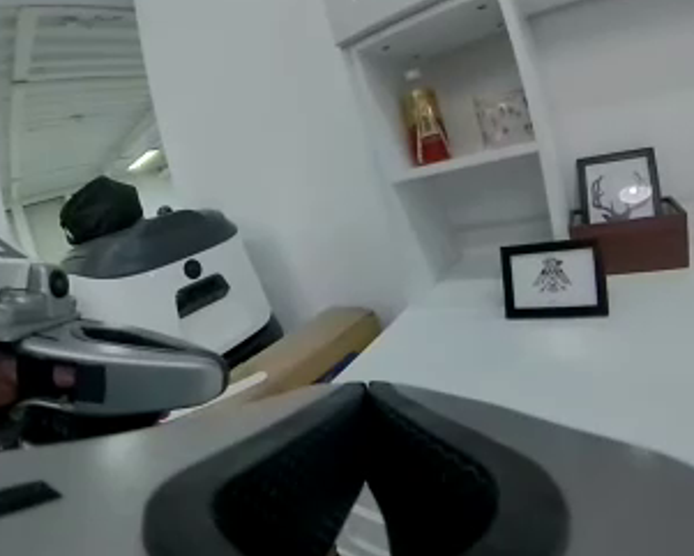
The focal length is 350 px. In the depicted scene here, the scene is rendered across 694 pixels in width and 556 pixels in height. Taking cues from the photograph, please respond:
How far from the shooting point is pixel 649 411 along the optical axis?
10.32 inches

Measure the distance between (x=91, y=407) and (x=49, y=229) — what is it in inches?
199.98

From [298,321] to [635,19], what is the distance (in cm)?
129.8

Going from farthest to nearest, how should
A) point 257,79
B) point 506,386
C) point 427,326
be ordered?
1. point 257,79
2. point 427,326
3. point 506,386

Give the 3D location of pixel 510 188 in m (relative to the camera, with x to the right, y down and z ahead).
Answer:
(0.358, -0.189, 0.696)

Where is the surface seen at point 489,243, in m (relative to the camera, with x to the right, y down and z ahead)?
(0.328, -0.074, 0.762)

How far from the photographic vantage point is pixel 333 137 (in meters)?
0.90

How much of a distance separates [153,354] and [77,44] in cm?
299.1

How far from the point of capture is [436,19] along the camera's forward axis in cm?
45.2

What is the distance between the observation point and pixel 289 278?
124.6 cm

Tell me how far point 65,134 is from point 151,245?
11.853ft

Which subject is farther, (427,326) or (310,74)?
(310,74)

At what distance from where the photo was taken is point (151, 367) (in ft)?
0.50

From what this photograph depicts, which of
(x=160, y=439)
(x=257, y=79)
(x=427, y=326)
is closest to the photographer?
(x=160, y=439)

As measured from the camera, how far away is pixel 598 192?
56.6 centimetres

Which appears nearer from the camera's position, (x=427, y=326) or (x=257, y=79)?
(x=427, y=326)

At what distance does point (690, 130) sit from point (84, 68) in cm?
350.1

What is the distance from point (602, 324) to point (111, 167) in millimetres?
4913

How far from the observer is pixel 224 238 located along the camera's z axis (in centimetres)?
103.3

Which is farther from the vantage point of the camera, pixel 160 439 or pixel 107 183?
pixel 107 183

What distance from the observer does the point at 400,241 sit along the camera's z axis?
2.098 feet

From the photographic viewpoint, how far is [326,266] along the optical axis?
43.44 inches

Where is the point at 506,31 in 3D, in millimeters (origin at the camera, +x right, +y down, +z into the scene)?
(320, -489, 551)
